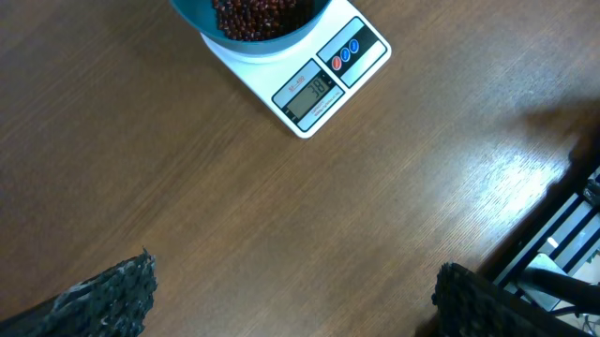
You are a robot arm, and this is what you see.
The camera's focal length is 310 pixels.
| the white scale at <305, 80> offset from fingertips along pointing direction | 28.7 cm |
